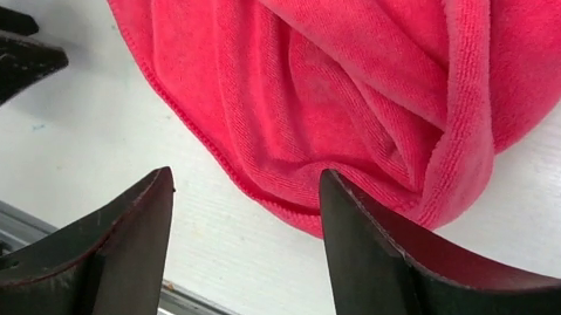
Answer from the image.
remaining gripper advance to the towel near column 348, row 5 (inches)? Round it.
4 in
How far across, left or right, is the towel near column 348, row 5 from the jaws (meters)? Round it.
0.05 m to the right
